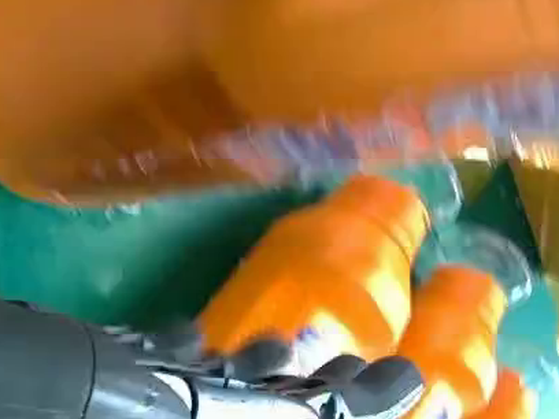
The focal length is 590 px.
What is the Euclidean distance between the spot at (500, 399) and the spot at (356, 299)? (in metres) 0.215
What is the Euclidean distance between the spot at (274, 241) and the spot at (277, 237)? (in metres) 0.003
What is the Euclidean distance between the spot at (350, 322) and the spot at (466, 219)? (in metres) 0.211
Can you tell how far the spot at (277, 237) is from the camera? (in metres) 0.264
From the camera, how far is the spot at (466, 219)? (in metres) 0.431
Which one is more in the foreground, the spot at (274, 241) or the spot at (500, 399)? spot at (274, 241)
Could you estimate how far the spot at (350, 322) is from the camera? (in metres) 0.254
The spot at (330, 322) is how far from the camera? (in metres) 0.250
